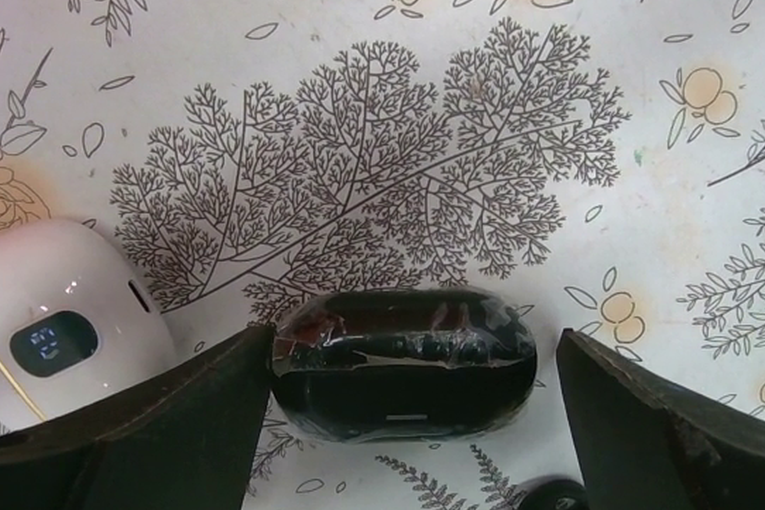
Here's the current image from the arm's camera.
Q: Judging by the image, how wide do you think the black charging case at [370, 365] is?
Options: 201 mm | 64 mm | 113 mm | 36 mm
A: 36 mm
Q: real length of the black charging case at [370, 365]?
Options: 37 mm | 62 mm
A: 62 mm
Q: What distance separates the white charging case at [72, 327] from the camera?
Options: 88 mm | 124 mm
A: 124 mm
